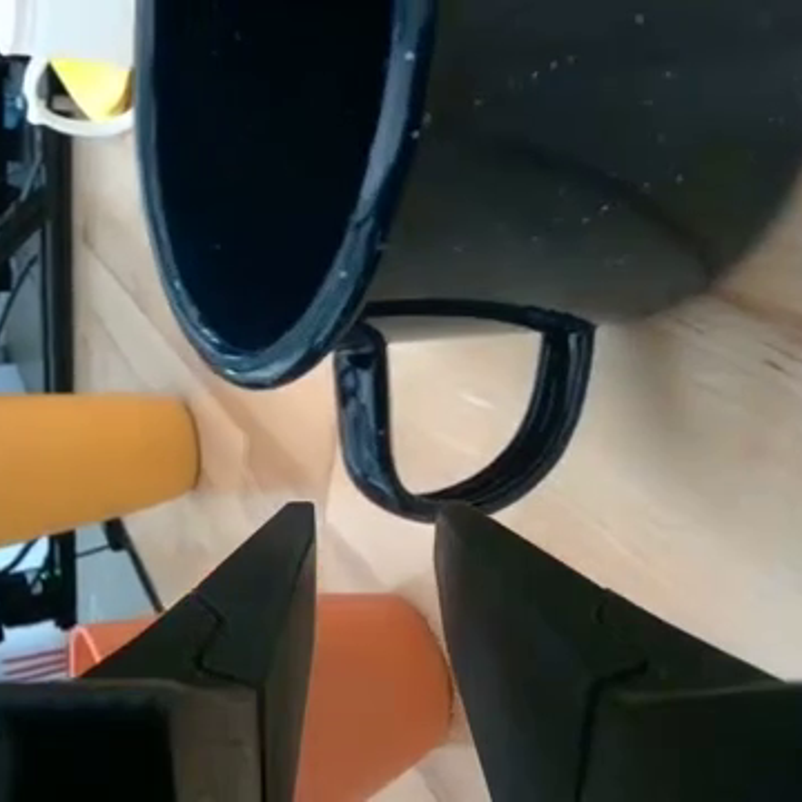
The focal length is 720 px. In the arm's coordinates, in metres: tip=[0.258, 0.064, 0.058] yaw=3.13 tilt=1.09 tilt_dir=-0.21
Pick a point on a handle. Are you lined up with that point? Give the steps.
Handle: pixel (529, 457)
Where the gripper would land, going straight down: (704, 465)
Offset right in the image ~ -0.016 m
Offset up in the image ~ 0.002 m
Image right, in the arm's axes = (cos(yaw), sin(yaw)) = (cos(3.13), sin(3.13)) = (-1.000, 0.012)
Image up, in the arm's axes = (-sin(yaw), cos(yaw)) = (-0.012, -1.000)
Move = offset right * image right + offset up * image up = -0.016 * (-1.000, 0.012) + 0.002 * (-0.012, -1.000) = (0.016, -0.002) m
Target = tip + move = (0.258, 0.064) + (0.016, -0.002) = (0.274, 0.062) m
Distance to move = sqrt(0.016**2 + (-0.002)**2) = 0.016 m
Lined up (within 0.02 m)? 0.016 < 0.02, so yes
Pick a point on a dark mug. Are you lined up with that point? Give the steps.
Dark mug: pixel (439, 165)
Where the gripper would land, going straight down: (704, 465)
Offset right in the image ~ 0.012 m (as if seen from straight overhead; perspective puts the point's pixel left of the landing spot)
Offset up in the image ~ 0.051 m
Image right, in the arm's axes = (cos(yaw), sin(yaw)) = (cos(3.13), sin(3.13)) = (-1.000, 0.012)
Image up, in the arm's axes = (-sin(yaw), cos(yaw)) = (-0.012, -1.000)
Move = offset right * image right + offset up * image up = 0.012 * (-1.000, 0.012) + 0.051 * (-0.012, -1.000) = (-0.013, -0.051) m
Target = tip + move = (0.258, 0.064) + (-0.013, -0.051) = (0.245, 0.013) m
Distance to move = sqrt((-0.013)**2 + (-0.051)**2) = 0.053 m
Lined up (within 0.02 m)? 0.053 >= 0.02, so no
